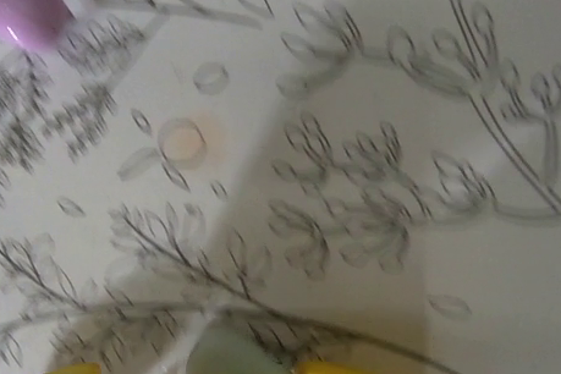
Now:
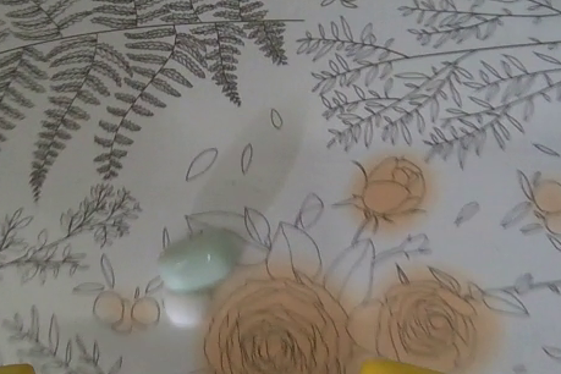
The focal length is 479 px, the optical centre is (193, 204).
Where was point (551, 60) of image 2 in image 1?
out of view
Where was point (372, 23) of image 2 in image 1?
out of view
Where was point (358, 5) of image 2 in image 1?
out of view
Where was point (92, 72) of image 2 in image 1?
out of view
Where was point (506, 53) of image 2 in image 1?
out of view
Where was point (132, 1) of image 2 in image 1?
out of view
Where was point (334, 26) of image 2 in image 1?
out of view
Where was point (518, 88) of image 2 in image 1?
out of view
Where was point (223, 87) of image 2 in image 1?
out of view
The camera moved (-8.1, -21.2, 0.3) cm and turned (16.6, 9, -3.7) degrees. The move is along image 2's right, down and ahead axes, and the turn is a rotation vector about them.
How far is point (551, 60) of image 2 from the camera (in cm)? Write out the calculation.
Match in image 1: out of view, so can't triangulate
Depth by eye ≈ 14.4 cm
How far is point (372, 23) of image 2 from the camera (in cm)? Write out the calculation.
Match in image 1: out of view, so can't triangulate
Depth by eye ≈ 15.0 cm
